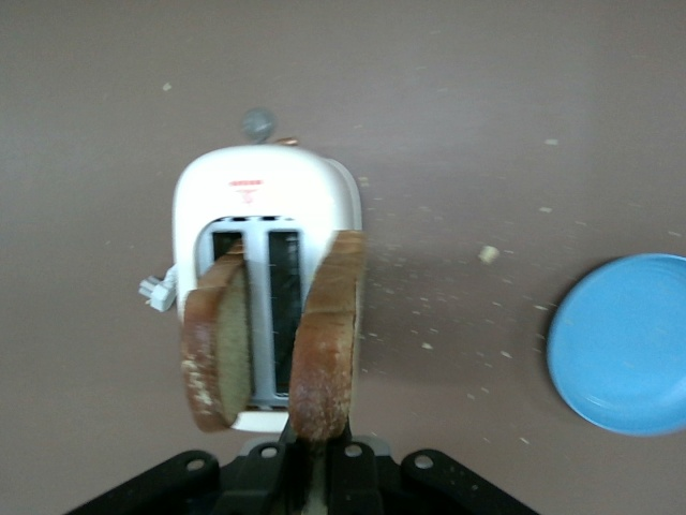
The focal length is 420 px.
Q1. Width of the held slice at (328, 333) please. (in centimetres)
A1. Around 2.0 centimetres

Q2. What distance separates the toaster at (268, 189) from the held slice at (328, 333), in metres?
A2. Around 0.179 metres

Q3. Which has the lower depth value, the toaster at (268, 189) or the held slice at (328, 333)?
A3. The held slice

